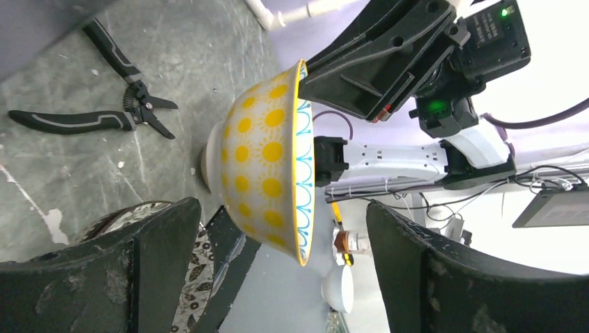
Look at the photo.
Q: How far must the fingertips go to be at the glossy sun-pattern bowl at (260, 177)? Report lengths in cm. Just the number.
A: 1.9
